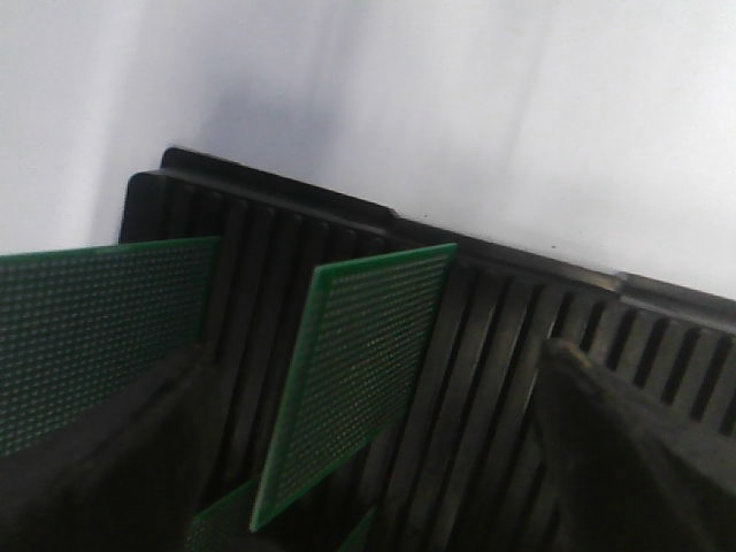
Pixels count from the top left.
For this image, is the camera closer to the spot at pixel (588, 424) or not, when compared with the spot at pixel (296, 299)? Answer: yes
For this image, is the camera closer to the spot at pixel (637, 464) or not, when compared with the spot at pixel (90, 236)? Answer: yes
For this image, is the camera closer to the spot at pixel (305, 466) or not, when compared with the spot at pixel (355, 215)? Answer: yes
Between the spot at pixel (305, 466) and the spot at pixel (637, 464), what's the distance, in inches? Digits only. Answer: 3.2
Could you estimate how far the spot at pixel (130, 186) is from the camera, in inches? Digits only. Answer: 7.7
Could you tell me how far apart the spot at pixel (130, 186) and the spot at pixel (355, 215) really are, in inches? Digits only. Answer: 3.1
